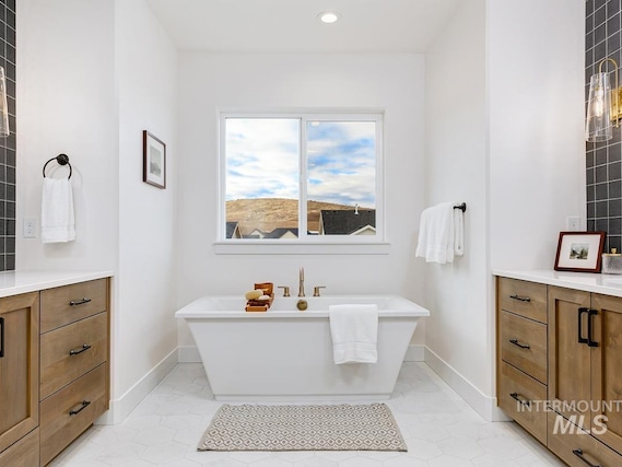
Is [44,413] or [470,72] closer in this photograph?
[44,413]

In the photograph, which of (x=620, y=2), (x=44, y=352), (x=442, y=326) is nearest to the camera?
(x=44, y=352)

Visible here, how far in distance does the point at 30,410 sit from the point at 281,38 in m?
2.95

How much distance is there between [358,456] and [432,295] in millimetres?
1750

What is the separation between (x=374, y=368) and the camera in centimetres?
276

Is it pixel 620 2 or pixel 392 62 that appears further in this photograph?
pixel 392 62

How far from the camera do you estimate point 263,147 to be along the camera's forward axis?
12.6 feet

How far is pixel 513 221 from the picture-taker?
2527 millimetres

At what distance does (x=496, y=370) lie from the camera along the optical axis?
250cm

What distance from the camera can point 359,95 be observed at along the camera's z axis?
373 centimetres

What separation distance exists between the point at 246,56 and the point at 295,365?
2543 millimetres

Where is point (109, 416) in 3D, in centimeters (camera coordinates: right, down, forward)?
(-111, 101, 240)

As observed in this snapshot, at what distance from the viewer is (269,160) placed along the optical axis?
3.86 meters

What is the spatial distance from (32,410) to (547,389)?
7.28 feet

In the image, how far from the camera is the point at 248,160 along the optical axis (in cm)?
385

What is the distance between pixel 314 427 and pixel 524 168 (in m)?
1.87

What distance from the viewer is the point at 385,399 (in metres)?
2.79

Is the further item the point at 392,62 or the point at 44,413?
the point at 392,62

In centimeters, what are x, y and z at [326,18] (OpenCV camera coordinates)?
(11, -153, 312)

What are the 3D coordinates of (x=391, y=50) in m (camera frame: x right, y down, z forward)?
(0.67, -1.52, 3.68)

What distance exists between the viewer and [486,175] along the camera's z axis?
2536 mm

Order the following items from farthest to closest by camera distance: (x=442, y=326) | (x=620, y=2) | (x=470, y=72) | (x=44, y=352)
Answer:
(x=442, y=326) > (x=470, y=72) > (x=620, y=2) > (x=44, y=352)

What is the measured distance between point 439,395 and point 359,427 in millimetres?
762
